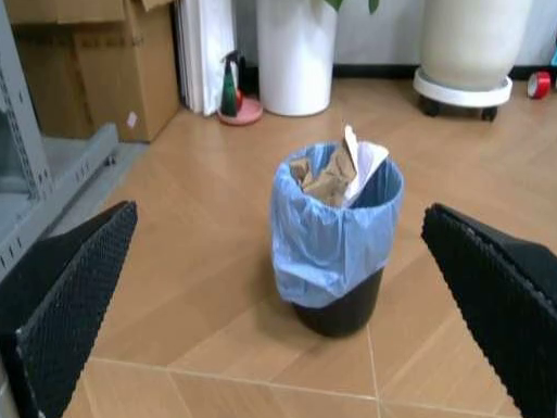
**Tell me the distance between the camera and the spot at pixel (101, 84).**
133.1cm

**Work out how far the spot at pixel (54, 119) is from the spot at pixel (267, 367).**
128.8cm

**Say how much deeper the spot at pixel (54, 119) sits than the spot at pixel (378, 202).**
66.4cm

